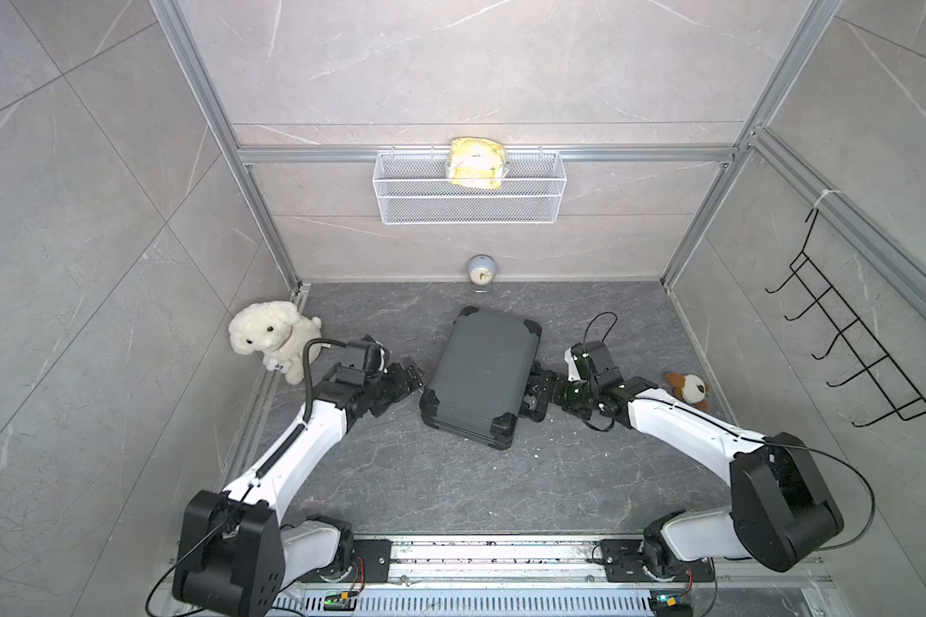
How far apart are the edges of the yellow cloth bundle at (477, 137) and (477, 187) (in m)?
0.11
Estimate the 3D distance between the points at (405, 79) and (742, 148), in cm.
78.6
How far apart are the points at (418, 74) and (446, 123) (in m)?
0.12
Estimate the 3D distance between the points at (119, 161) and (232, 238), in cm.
32.6
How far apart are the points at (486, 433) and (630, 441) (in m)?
0.35
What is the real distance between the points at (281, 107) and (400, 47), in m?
0.30
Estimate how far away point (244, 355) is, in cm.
90.5
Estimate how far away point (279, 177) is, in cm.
99.9
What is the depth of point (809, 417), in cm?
78.1
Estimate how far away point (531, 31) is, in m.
0.76
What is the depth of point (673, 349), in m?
1.07
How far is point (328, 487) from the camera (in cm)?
84.7
